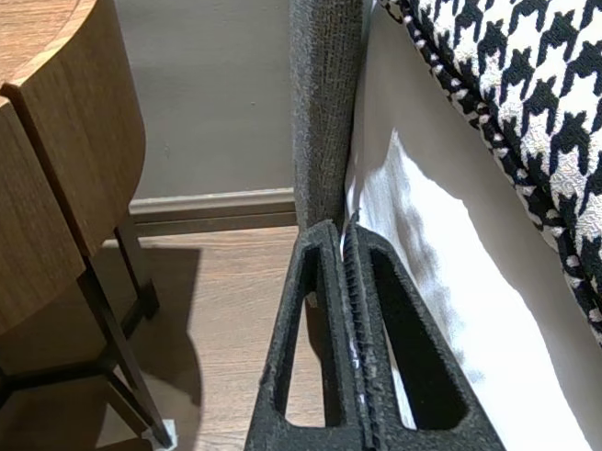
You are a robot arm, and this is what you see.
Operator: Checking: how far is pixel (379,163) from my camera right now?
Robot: Around 44.1 centimetres.
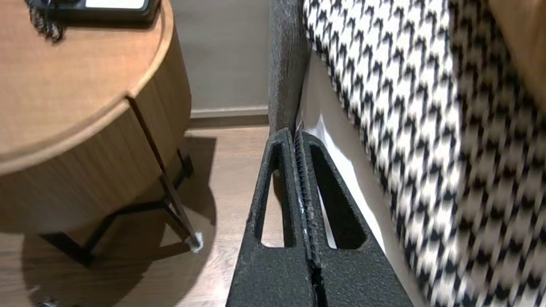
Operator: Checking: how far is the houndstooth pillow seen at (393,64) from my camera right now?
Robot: Around 32.0 centimetres.
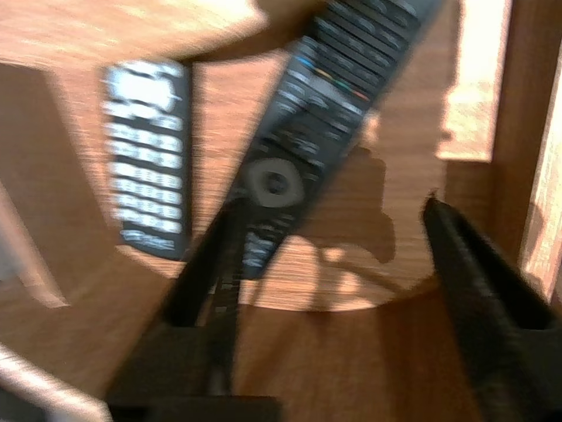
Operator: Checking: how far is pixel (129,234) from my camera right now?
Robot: Around 24.5 centimetres.
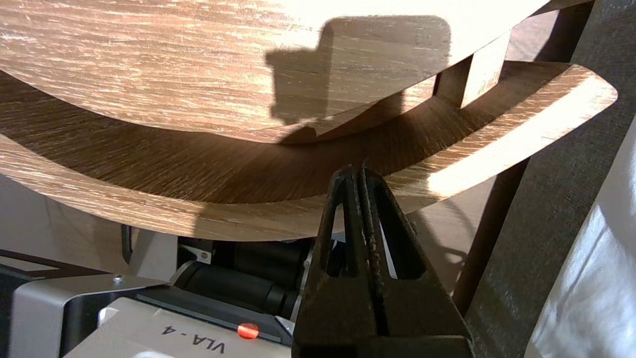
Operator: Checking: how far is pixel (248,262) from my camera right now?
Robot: Around 55.8 centimetres.
